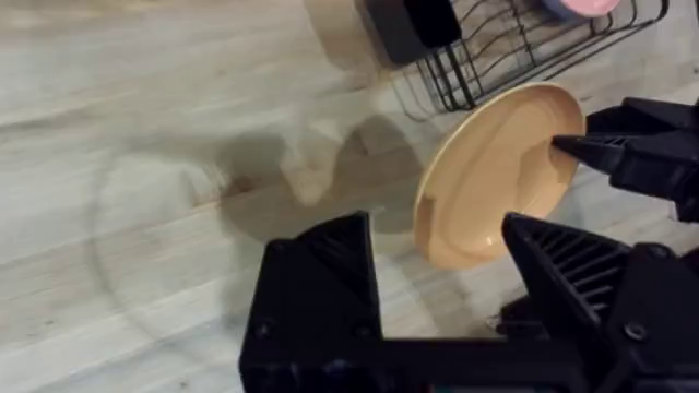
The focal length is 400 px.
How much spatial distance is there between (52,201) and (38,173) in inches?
1.30

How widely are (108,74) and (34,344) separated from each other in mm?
305

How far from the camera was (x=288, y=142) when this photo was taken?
1.694ft

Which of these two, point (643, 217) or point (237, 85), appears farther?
point (643, 217)

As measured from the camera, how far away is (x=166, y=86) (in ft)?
1.528

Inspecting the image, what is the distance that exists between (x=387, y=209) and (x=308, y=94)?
0.627ft

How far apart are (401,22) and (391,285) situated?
345 mm

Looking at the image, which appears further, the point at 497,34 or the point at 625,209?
the point at 625,209

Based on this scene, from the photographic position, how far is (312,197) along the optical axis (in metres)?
0.529

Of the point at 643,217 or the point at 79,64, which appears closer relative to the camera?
the point at 79,64

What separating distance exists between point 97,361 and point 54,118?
0.899ft

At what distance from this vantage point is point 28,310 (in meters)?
0.426

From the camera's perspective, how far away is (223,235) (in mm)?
492

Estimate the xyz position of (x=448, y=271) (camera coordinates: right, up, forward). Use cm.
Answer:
(15.6, -10.9, 60.9)

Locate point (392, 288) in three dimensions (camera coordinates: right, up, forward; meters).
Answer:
(0.067, -0.127, 0.571)

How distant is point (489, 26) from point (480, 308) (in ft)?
1.435

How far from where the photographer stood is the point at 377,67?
555 millimetres

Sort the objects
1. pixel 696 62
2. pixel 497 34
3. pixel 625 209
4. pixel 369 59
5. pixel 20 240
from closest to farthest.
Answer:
pixel 20 240 → pixel 369 59 → pixel 497 34 → pixel 625 209 → pixel 696 62

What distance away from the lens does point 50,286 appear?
0.432 meters

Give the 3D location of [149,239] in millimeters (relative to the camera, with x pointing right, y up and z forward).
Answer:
(-230, -46, 464)

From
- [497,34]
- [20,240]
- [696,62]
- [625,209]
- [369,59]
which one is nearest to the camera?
[20,240]

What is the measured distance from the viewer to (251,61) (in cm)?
49.7

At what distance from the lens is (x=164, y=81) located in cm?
46.5
